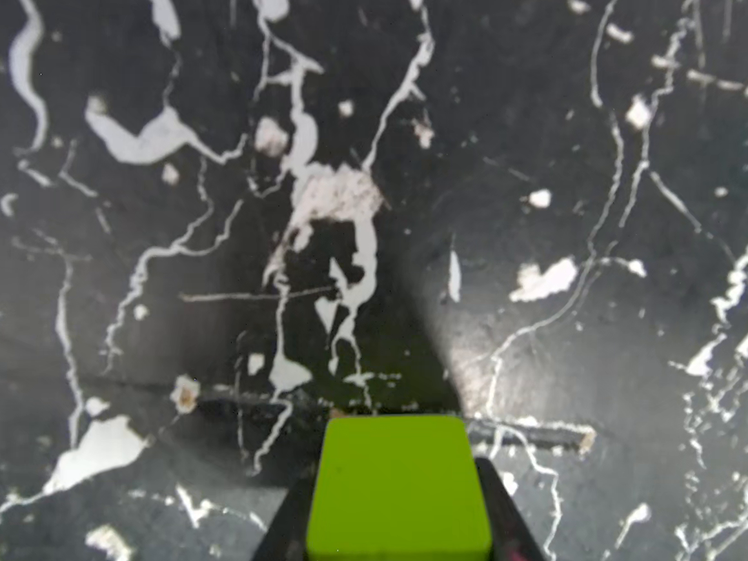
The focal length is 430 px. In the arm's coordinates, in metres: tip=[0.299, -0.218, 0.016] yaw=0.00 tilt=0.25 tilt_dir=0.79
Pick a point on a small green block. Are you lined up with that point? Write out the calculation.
Small green block: at (399, 538)
Going straight down, the gripper lands at: (397, 485)
Error right in the image: about -0.004 m
Error up in the image: about 0.014 m (measured in the arm's xy plane; from this camera angle, the point appears below the landing spot)
Image right, in the arm's axes = (cos(yaw), sin(yaw)) = (cos(0.00), sin(0.00)) = (1.000, 0.000)
Image up, in the arm's axes = (-sin(yaw), cos(yaw)) = (0.000, 1.000)
Move = error right * image right + error up * image up = -0.004 * (1.000, 0.000) + 0.014 * (0.000, 1.000) = (-0.004, 0.014) m
Target = tip + move = (0.299, -0.218) + (-0.004, 0.014) = (0.295, -0.204) m
Length of the move = sqrt((-0.004)^2 + 0.014^2) = 0.015 m
Lined up (within 0.02 m)? 0.015 < 0.02, so yes
